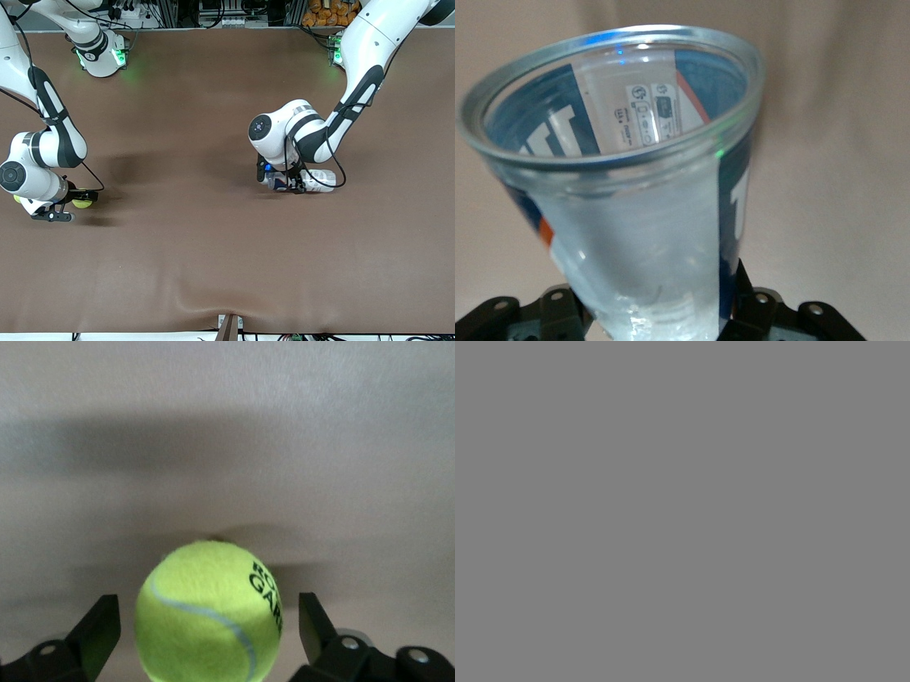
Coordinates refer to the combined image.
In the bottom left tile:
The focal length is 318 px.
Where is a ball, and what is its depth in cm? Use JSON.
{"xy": [211, 613], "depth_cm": 11.6}
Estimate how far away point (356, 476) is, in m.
0.16
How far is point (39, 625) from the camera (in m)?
0.18
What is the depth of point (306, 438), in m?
0.15
